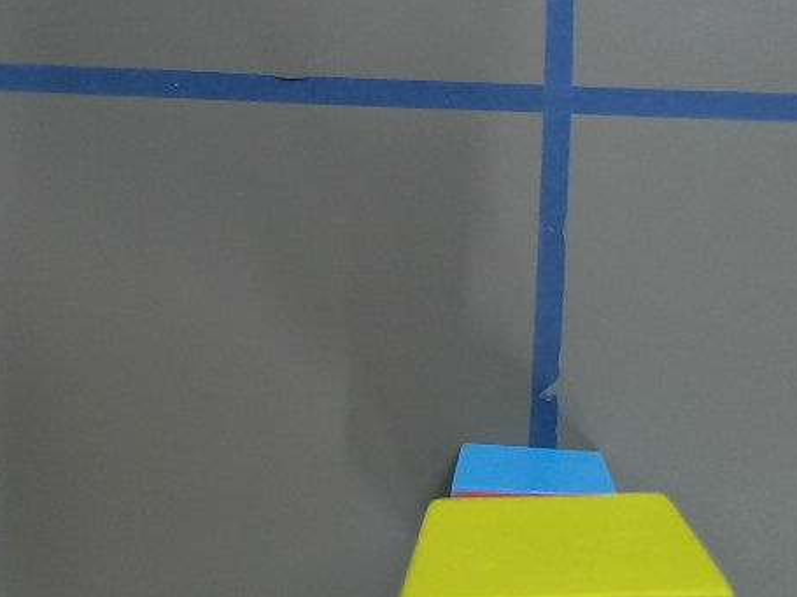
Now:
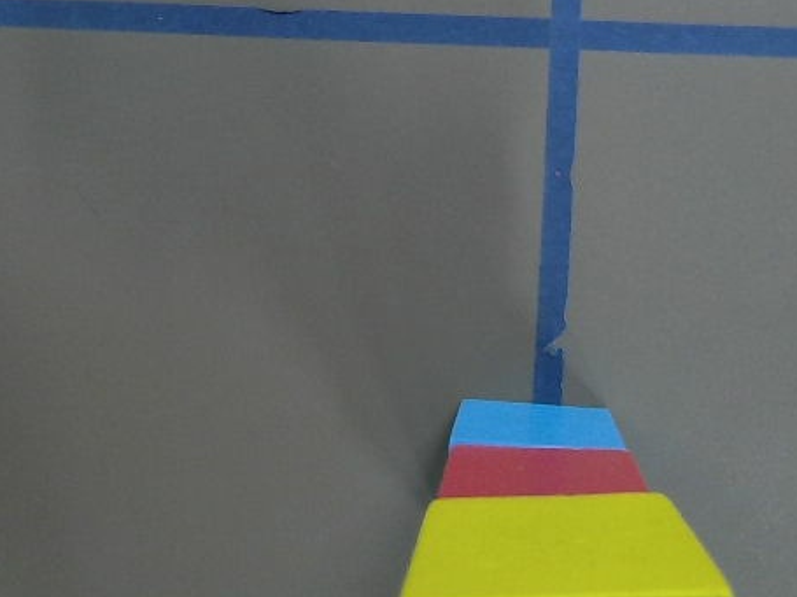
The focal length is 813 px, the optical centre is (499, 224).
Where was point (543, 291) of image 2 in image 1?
[538, 341]
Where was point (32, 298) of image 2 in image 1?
[52, 349]
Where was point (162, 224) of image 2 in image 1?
[176, 279]
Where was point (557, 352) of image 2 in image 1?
[552, 398]
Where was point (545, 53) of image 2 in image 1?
[539, 117]
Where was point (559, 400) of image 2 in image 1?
[554, 443]
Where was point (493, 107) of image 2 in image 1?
[490, 168]
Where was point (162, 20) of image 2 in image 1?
[177, 86]
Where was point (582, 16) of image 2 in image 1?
[573, 83]
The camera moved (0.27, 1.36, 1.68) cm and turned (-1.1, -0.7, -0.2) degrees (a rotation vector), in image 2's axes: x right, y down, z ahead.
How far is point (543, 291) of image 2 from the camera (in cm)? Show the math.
Match in image 1: (538, 341)
Lens distortion: small
Corrected for the turn = (538, 341) rotated by (1.1, 0.7, 0.2) degrees = (547, 325)
Disparity in y = 325 - 291 = 34 px
Pixels from centre = 325 - 224 = 101 px
Depth = (focal length * move down - pixels from centre * move ahead) / disparity = (813 * 1.36 - 101 * 1.68) / 34 = (1105.68 - 169.68) / 34 = 936 / 34 = 27.5 cm
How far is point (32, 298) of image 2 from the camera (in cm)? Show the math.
Match in image 1: (52, 349)
Lens distortion: small
Corrected for the turn = (52, 349) rotated by (1.1, 0.7, 0.2) degrees = (66, 331)
Disparity in x = 66 - 32 = 34 px
Pixels from centre = 66 - 499 = -433 px
Depth = (focal length * move right - pixels from centre * move ahead) / disparity = (813 * 0.27 - (-433) * 1.68) / 34 = (219.51 - (-727.44)) / 34 = 946.95 / 34 = 27.9 cm
